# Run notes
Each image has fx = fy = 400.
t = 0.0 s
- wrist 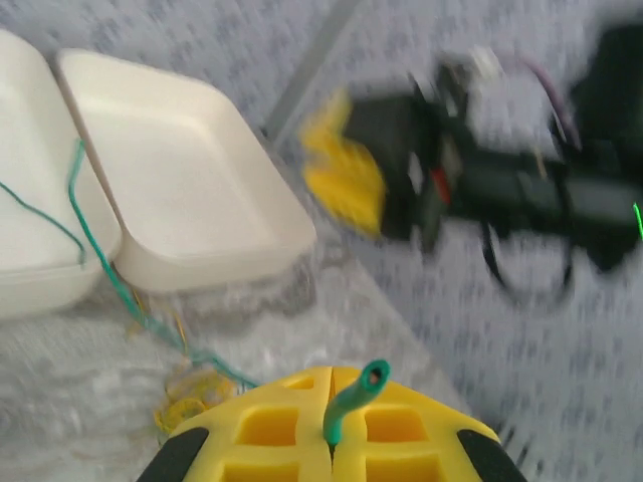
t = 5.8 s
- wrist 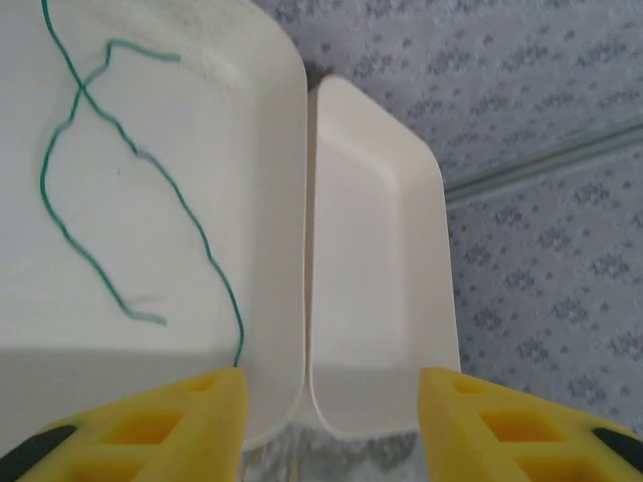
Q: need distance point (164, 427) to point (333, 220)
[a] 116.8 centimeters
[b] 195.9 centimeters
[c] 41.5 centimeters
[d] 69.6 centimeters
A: [c] 41.5 centimeters
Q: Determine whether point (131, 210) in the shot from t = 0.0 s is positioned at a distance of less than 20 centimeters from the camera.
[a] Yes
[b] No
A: [b] No
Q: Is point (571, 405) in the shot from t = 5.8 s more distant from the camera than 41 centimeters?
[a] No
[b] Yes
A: [b] Yes
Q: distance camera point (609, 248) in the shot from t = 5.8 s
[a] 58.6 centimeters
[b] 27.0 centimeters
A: [a] 58.6 centimeters
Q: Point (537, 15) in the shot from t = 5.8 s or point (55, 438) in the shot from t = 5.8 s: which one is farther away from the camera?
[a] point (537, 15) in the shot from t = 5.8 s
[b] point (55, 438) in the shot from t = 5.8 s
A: [a] point (537, 15) in the shot from t = 5.8 s
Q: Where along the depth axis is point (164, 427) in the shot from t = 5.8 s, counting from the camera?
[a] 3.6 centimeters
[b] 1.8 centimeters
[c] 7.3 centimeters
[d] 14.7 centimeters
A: [c] 7.3 centimeters
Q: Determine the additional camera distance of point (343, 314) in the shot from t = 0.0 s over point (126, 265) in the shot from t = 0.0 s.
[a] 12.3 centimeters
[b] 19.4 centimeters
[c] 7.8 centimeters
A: [b] 19.4 centimeters
